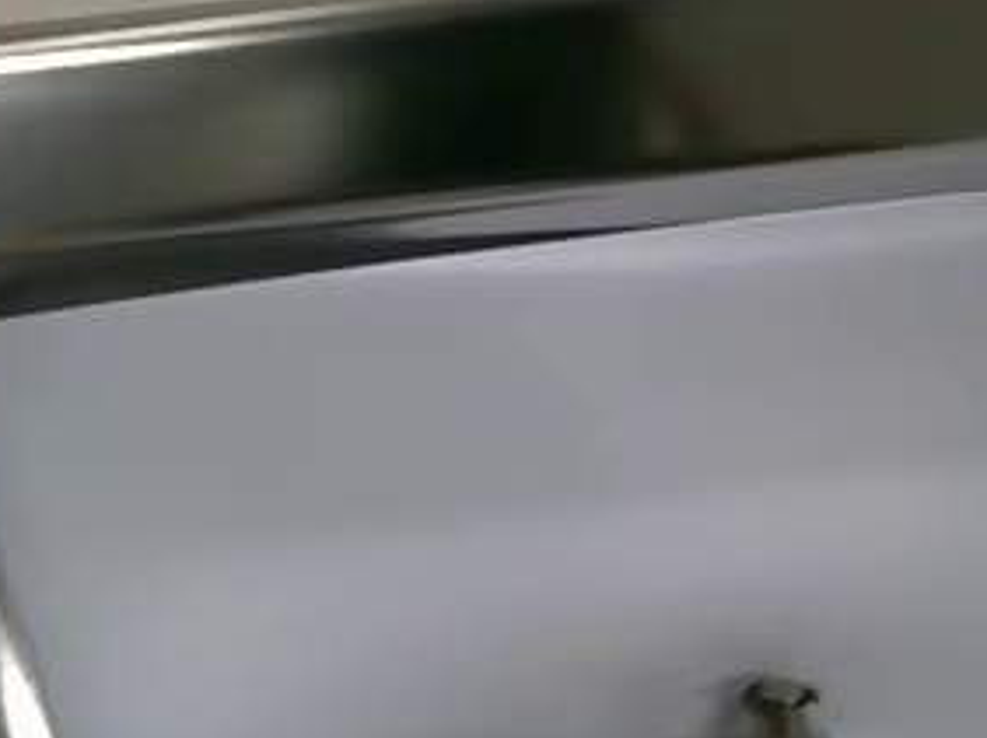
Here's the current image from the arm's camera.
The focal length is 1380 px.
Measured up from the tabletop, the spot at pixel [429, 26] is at 31 mm.
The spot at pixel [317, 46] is 31 mm above the tabletop.
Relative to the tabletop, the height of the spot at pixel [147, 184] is 31 mm.
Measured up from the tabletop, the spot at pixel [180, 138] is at 31 mm.
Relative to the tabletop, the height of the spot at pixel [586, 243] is 0 mm.
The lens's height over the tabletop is 109 mm.
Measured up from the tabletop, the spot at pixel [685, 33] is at 31 mm.
